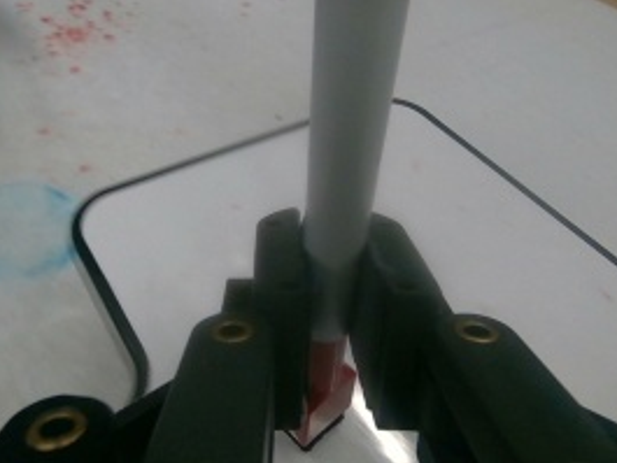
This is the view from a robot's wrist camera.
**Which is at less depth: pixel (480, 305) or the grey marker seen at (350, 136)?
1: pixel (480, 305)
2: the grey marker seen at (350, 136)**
2

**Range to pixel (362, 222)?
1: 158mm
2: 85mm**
2

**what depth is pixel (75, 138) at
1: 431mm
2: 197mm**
2

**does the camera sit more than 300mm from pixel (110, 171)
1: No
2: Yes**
1

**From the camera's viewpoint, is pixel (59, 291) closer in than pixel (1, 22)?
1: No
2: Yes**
2

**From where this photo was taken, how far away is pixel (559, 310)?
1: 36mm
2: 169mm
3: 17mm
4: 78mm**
2

